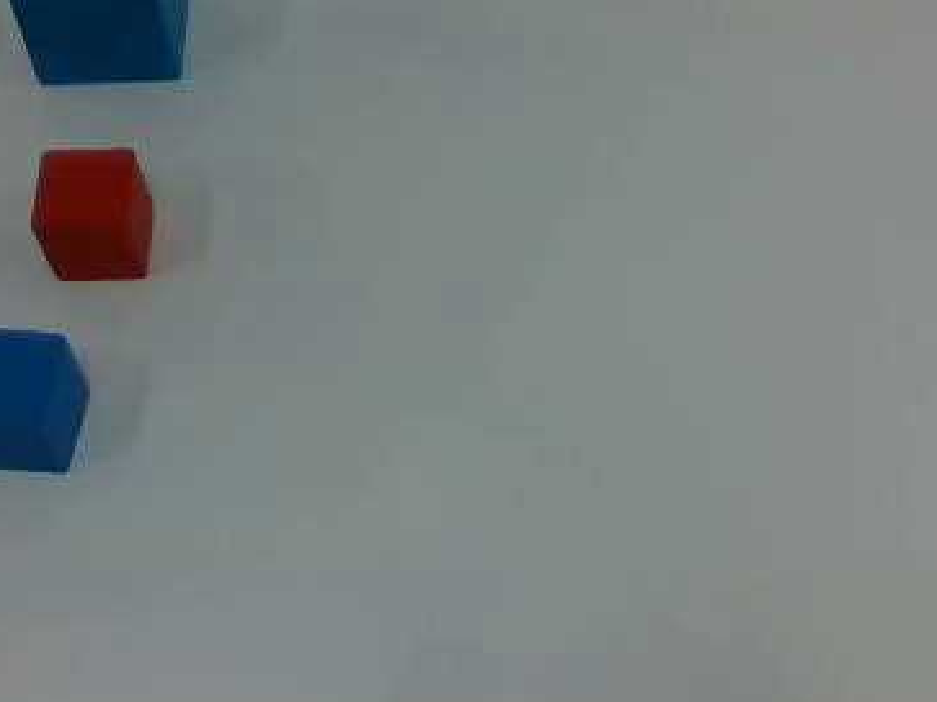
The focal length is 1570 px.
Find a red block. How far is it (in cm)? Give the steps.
Location: (94, 207)
Endpoints: (92, 150), (92, 280)
Size in pixels = 280 - 150 = 130 px
Real size ≈ 4.0 cm
Depth = focal length × real size / size in pixels = 1570 × 4.0 / 130 = 48.3 cm
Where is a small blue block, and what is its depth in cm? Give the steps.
Location: (19, 393)
Endpoints: (11, 467), (22, 331)
Size in pixels = √((22 - 11)² + (467 - 331)²) = 136 px
Real size ≈ 4.0 cm
Depth = focal length × real size / size in pixels = 1570 × 4.0 / 136 = 46.2 cm
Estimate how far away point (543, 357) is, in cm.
47.4
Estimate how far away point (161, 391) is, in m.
0.477
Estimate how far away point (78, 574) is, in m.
0.446
